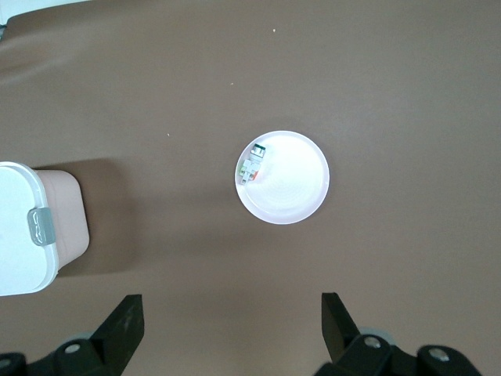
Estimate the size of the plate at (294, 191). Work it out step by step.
Actual size ≈ 18.5 cm
Opposite edges: (235, 177), (329, 177)
Apparent size = 329 - 235 = 94 px
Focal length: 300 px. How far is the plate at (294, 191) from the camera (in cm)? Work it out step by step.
Distance from the camera = focal length · actual size / apparent size = 300 · 18.5 / 94 = 59.0 cm
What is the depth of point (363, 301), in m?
0.620
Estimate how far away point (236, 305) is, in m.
0.655
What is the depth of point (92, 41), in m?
0.628
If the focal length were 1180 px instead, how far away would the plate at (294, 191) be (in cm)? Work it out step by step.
Distance from the camera = focal length · actual size / apparent size = 1180 · 18.5 / 94 = 232.2 cm
